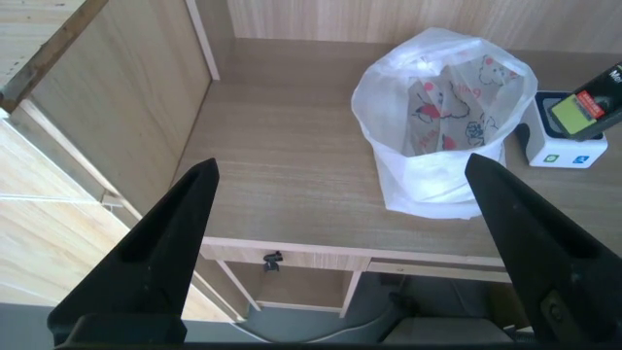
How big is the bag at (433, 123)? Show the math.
Physical size ~ 24.0 cm
Edges: (356, 89), (503, 154)
Size in pixels = sqrt((503 - 356)**2 + (154 - 89)**2) = 161 px
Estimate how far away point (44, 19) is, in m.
0.285
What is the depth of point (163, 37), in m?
0.442
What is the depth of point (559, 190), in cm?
48.8
